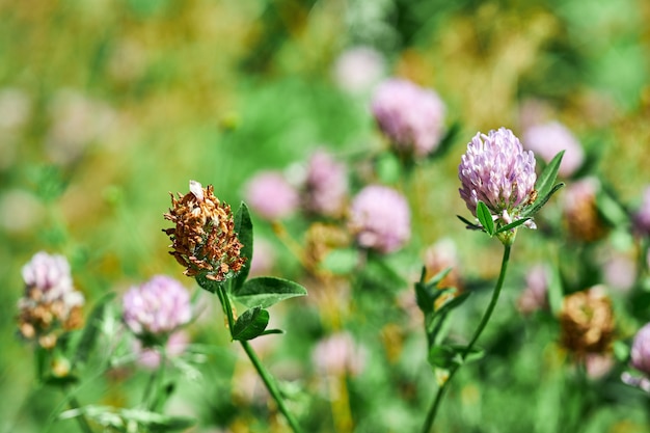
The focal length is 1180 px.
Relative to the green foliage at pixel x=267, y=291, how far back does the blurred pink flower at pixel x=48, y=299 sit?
about 5.2 centimetres
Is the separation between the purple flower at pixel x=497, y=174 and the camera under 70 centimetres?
yes
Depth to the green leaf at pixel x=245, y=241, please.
about 31.8 centimetres
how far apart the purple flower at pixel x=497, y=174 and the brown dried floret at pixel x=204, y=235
about 7.7 centimetres
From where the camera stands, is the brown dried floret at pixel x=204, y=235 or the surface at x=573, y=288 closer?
the brown dried floret at pixel x=204, y=235
